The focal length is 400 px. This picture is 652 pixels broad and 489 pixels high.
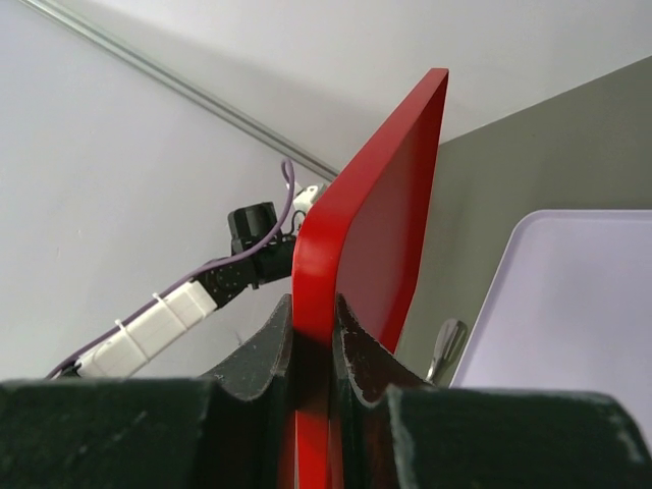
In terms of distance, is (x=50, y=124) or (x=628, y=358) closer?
(x=628, y=358)

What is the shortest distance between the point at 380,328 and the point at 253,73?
0.679 m

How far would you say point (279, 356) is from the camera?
89mm

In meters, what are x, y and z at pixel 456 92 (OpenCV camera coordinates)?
(0.211, -0.250, 0.637)

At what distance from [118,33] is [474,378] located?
90.9cm

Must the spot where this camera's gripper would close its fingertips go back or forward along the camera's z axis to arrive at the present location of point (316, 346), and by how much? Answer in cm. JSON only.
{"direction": "back", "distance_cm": 3.6}

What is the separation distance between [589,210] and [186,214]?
2.428 feet

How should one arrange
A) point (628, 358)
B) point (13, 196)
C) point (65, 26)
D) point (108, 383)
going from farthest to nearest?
point (65, 26)
point (13, 196)
point (628, 358)
point (108, 383)

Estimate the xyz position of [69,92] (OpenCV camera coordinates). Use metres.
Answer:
(-0.514, -0.313, 0.792)

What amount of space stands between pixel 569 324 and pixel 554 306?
2.8 centimetres

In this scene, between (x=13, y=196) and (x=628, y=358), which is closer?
(x=628, y=358)

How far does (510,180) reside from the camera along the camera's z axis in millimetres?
572

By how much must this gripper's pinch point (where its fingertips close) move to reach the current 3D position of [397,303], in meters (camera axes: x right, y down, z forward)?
(0.057, 0.020, 0.144)

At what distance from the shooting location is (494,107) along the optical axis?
2.097ft

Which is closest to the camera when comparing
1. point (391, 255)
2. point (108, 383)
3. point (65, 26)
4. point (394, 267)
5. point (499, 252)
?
point (108, 383)

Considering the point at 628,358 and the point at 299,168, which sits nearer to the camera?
the point at 628,358

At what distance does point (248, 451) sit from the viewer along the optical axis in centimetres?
4.6

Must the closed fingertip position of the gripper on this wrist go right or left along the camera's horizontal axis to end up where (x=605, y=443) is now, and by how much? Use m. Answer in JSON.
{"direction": "right", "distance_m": 0.025}

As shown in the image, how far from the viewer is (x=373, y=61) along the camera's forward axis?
636 millimetres

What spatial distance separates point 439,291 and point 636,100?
0.335 metres

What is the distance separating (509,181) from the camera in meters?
0.573

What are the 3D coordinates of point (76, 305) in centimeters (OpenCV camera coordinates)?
(-48.4, 11.1, 76.9)

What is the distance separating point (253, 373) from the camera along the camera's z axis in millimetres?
78

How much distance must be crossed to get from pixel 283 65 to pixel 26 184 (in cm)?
53.4

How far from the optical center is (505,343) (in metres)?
0.465

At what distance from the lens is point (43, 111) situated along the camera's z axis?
0.769m

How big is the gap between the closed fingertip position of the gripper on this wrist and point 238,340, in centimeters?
80.7
